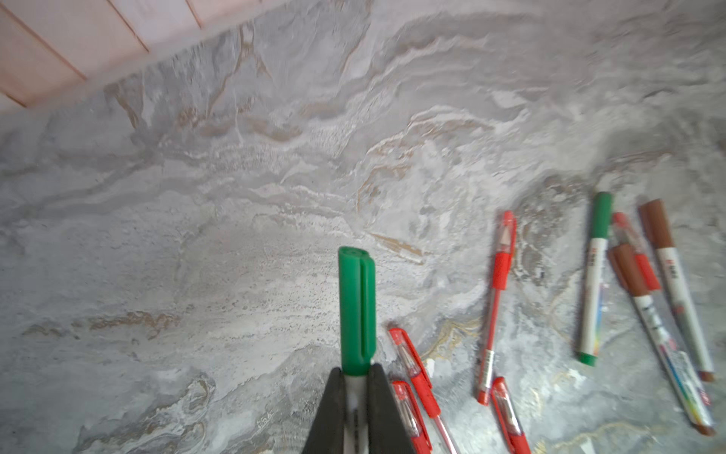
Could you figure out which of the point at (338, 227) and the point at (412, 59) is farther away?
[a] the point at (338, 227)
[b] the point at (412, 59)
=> b
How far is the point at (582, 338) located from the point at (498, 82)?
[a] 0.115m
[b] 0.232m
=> b
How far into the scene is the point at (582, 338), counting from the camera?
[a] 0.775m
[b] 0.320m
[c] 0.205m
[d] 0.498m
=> c
